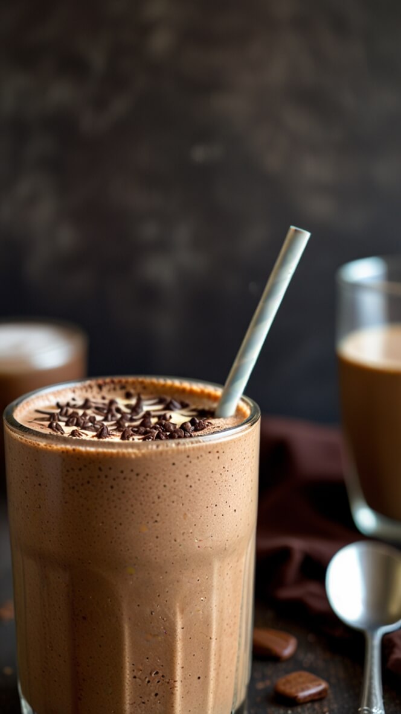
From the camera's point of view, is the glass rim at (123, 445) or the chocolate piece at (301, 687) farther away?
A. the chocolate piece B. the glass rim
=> A
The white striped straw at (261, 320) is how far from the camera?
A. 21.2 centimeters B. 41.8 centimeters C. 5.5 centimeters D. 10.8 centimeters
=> B
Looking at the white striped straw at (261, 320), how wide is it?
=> 0.6 centimeters.
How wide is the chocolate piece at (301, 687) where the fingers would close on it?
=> 1.2 centimeters.
